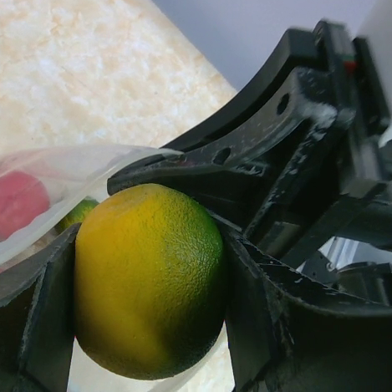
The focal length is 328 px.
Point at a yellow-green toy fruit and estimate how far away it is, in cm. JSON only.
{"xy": [149, 279], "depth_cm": 10.2}
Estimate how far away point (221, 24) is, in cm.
62.6
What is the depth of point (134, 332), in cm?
10.0
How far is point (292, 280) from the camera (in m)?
0.085
